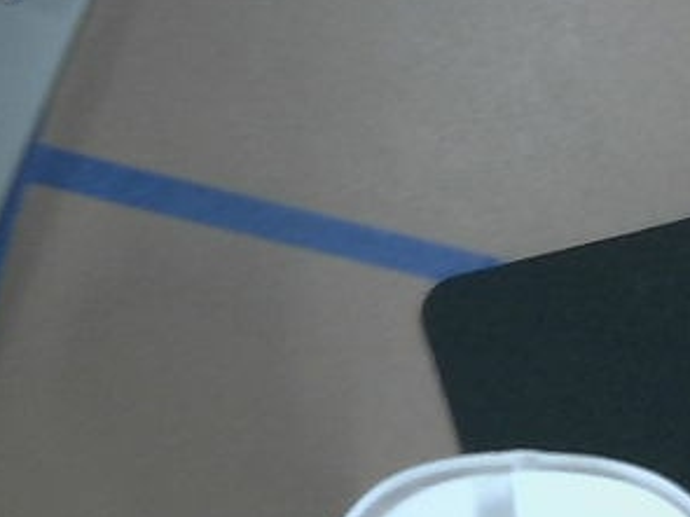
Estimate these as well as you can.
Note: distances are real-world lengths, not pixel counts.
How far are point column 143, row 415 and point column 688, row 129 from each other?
6.8 in
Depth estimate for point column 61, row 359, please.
10.0 in
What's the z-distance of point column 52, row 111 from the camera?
10.7 in
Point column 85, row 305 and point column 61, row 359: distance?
0.5 in
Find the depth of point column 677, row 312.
11.5 in
